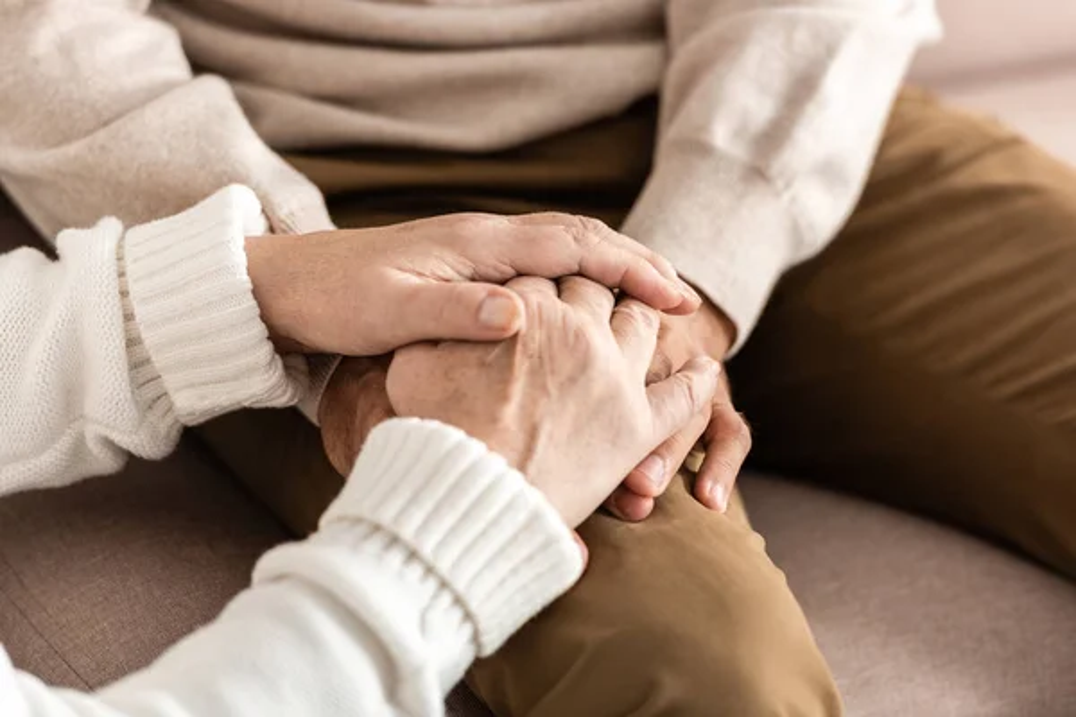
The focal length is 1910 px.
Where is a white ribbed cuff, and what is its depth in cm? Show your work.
Location: (463, 522)
Opposite edges: (366, 443), (555, 597)
Apparent size = √((555 - 366)² + (597 - 443)²) = 244 px
Real size ≈ 8.8 cm
Distance = focal length · real size / apparent size = 1910 · 8.8 / 244 = 68.9 cm
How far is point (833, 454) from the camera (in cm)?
95.1
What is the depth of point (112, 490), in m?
0.867
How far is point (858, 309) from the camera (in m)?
0.929
